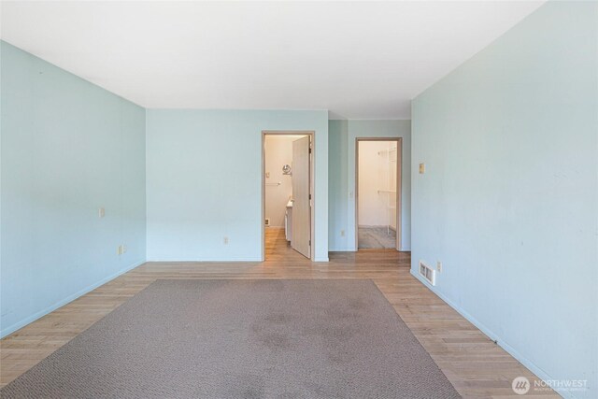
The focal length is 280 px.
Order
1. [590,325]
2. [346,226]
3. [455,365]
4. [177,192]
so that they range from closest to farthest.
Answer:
[590,325], [455,365], [177,192], [346,226]

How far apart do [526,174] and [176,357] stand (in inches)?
109

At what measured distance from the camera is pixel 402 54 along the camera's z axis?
2436mm

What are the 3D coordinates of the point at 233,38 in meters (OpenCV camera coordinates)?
(-0.52, -1.26, 2.16)

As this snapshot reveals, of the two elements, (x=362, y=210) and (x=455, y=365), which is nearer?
(x=455, y=365)

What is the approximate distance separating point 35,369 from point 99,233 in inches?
70.3

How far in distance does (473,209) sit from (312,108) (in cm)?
267

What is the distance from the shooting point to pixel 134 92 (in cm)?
353

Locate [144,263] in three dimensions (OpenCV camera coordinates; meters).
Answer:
(-2.39, 0.98, 4.27)

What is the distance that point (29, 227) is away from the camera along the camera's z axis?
244 centimetres

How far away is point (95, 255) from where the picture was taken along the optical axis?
3281mm

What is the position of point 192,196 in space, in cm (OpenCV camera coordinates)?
(-168, -4, 436)

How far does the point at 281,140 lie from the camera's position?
7461mm

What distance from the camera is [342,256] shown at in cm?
477

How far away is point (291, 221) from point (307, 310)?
2.95 meters

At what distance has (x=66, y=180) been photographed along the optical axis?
2.84 meters

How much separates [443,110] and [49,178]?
13.2ft

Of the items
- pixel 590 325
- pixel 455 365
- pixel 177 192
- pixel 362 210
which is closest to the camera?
pixel 590 325

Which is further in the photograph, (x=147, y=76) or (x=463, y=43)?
(x=147, y=76)

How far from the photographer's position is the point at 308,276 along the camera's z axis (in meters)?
3.74

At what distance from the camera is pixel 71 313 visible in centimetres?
264

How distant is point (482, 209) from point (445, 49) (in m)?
1.40

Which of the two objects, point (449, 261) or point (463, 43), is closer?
point (463, 43)
